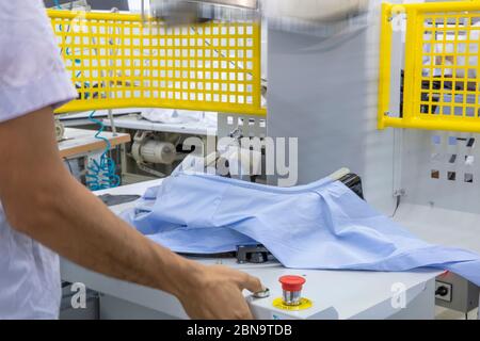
<question>What's the depth to the yellow grid panel at (159,63)?</question>
<answer>approx. 3.42 m</answer>
<question>Tell me the distance from the camera to the red emergency stop button at (291,289).</question>
<answer>approx. 2.03 m</answer>
<question>Give me the range from the camera to the blue hose at (102,167).</question>
<answer>approx. 4.62 m</answer>
<question>How far is it from the yellow grid panel at (159,63) over to the blue hose at (102,167)?</question>
<answer>approx. 1.31 m</answer>
